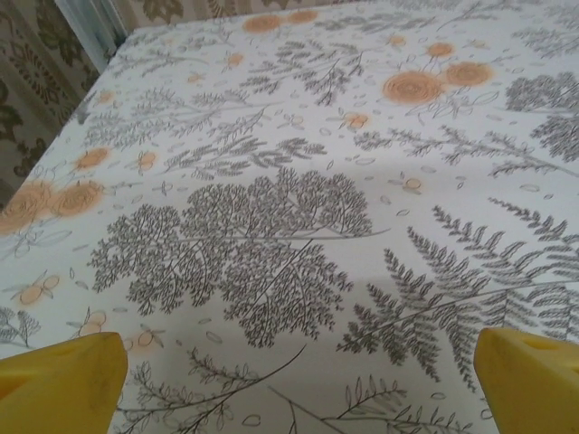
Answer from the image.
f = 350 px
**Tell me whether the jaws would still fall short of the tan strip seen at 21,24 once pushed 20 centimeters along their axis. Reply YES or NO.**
YES

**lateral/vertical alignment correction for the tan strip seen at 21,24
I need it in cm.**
26 centimeters to the left and 9 centimeters up to line up with the tan strip seen at 21,24.

